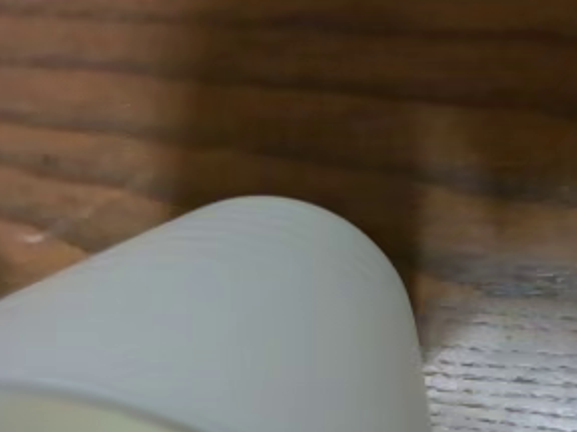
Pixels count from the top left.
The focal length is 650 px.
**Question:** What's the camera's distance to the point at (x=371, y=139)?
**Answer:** 129 millimeters

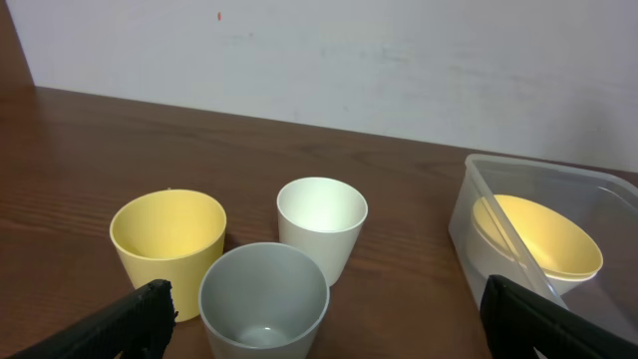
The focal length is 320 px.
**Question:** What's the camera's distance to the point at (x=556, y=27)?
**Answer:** 503 millimeters

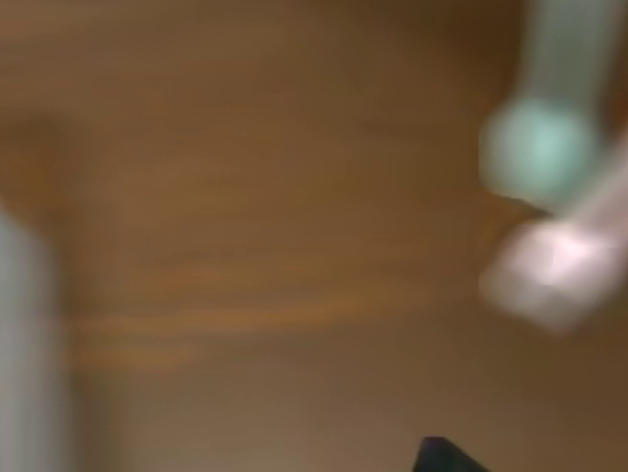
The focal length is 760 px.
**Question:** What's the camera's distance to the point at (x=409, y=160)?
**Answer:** 424 millimeters

